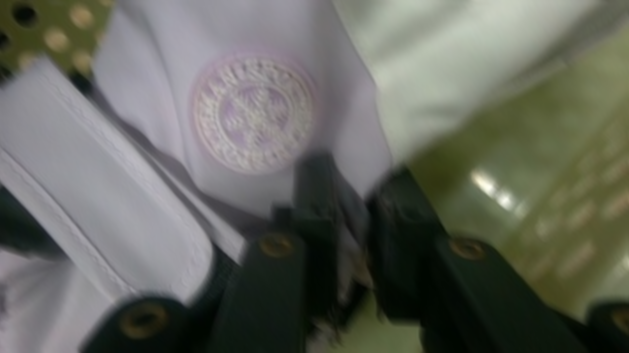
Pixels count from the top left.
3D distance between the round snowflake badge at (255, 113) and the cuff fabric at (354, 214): 0.03 metres.
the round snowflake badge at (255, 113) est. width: 0.03 metres.
